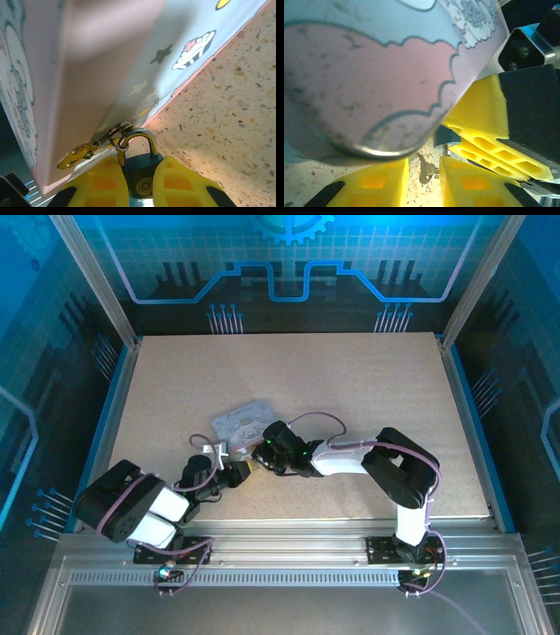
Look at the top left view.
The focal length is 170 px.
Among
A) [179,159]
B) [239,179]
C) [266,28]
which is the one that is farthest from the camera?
[179,159]

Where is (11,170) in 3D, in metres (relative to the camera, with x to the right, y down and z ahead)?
(-0.360, 0.191, 0.470)

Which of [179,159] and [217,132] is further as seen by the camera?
[179,159]

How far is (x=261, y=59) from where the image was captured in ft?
0.21

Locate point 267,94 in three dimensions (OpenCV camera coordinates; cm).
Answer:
(5.2, -0.4, 6.7)

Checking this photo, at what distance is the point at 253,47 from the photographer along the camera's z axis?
0.217ft

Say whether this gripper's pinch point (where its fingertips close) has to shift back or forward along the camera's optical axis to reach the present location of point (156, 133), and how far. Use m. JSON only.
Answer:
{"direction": "forward", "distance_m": 0.028}

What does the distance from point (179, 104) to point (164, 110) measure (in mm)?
12

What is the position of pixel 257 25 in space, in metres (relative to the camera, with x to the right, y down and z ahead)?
(0.045, -0.029, 0.063)

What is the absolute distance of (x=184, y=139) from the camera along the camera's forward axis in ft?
0.34

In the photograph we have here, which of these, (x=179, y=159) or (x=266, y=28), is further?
(x=179, y=159)

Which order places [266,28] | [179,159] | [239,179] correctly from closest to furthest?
[266,28] < [239,179] < [179,159]

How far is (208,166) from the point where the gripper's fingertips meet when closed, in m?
0.04

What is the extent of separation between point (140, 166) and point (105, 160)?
18 mm

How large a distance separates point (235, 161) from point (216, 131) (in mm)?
17

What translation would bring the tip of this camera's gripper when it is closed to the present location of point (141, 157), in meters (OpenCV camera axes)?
(0.001, -0.005, 0.000)

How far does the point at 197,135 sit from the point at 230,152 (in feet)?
0.06

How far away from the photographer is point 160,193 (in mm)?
60

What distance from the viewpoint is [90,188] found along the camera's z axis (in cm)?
6.3

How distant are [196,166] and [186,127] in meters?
0.03

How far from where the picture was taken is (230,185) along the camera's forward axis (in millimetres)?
91

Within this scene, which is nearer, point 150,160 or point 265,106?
point 265,106

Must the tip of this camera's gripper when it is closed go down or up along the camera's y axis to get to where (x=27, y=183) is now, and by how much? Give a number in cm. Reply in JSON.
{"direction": "down", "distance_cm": 19.7}

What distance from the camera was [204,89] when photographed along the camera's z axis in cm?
8.6

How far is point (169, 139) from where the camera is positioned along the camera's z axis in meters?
0.11

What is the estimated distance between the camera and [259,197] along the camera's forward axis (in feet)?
0.27
